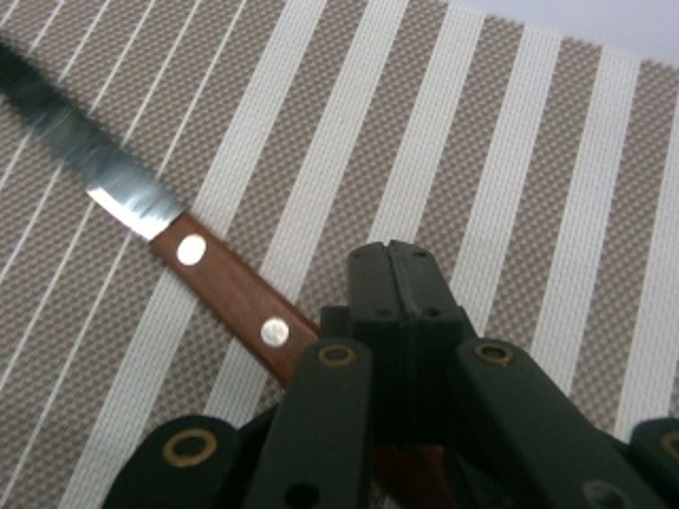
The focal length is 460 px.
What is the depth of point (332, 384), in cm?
6.3
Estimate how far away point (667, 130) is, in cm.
12.4
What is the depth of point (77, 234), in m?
0.117
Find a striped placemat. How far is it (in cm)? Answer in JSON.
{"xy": [349, 124], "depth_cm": 12.5}
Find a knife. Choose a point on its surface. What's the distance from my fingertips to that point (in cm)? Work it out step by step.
Where the fingertips would meet: pixel (379, 280), depth ≈ 11.2 cm
Knife: pixel (264, 321), depth ≈ 10.9 cm
Ahead = object depth - fingertip depth = 10.9 - 11.2 = -0.3 cm
Right of the fingertips ≈ -2.7 cm
Down from the fingertips ≈ 0.9 cm
Straight-line distance = √(ahead² + right² + down²) = √((-0.3)² + (-2.7)² + 0.9²) = 2.9 cm
